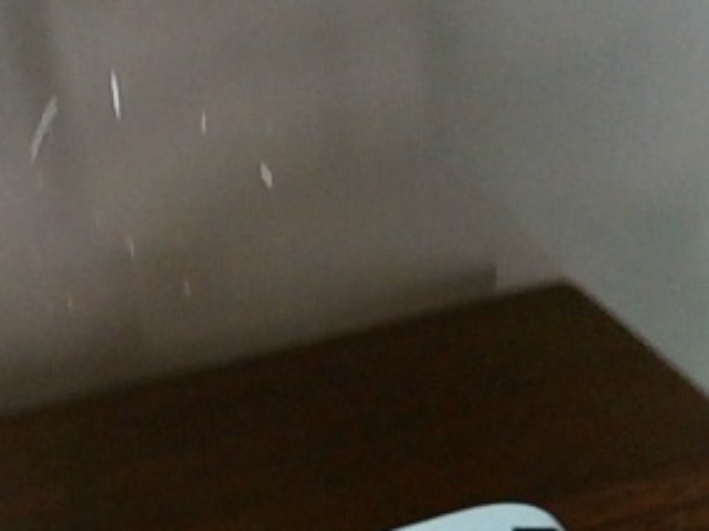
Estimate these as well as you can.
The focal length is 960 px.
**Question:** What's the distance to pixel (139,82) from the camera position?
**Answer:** 0.249m

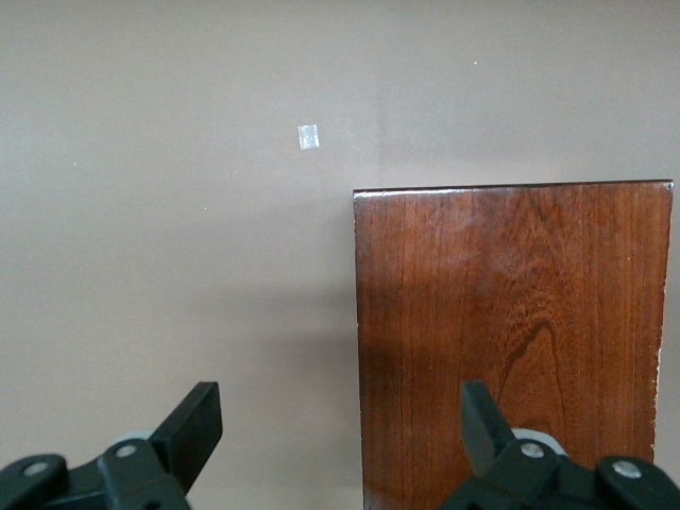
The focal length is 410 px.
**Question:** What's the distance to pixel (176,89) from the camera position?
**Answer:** 0.528m

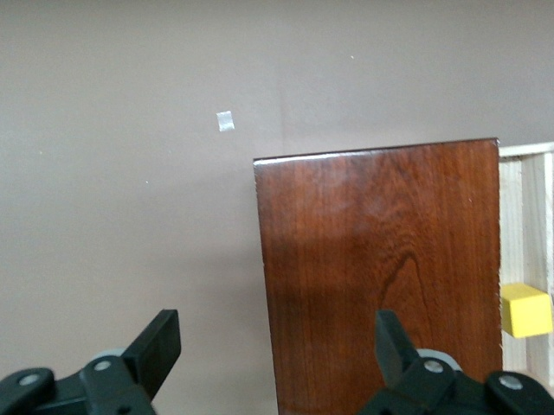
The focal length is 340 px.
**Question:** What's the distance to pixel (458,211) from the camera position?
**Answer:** 0.352m

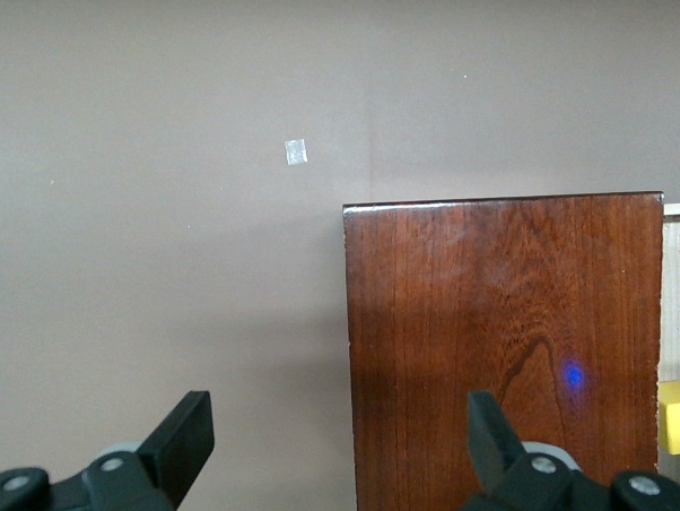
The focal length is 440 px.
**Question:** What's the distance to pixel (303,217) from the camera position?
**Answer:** 0.556m

